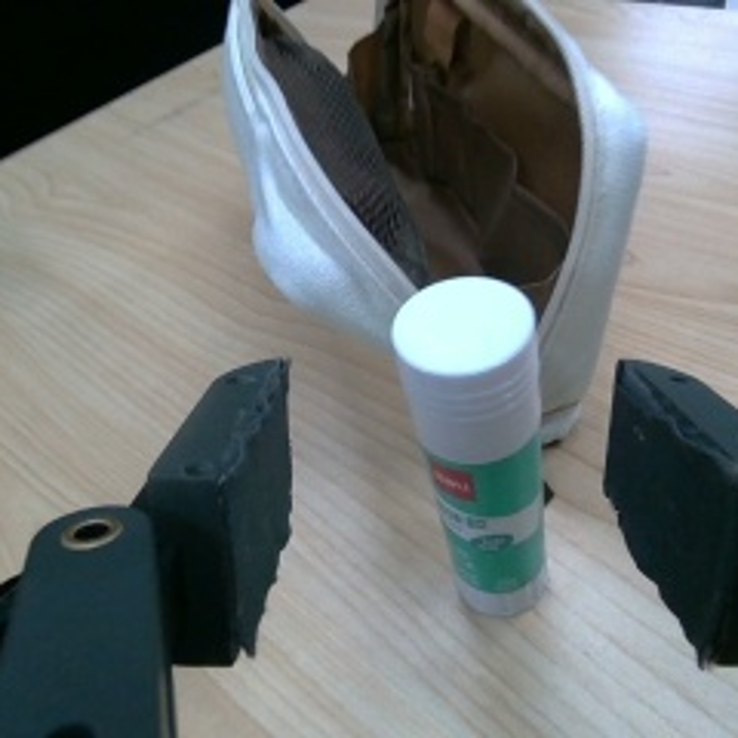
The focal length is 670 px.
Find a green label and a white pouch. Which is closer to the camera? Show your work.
Green label: pixel (490, 493), depth ≈ 13.5 cm
White pouch: pixel (444, 164), depth ≈ 30.2 cm
Depths: 13.5 < 30.2
Closer to the camera: green label
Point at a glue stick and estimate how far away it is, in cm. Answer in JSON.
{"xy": [465, 324], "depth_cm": 11.7}
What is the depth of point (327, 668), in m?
0.178
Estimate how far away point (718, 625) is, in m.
0.076
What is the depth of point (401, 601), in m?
0.187
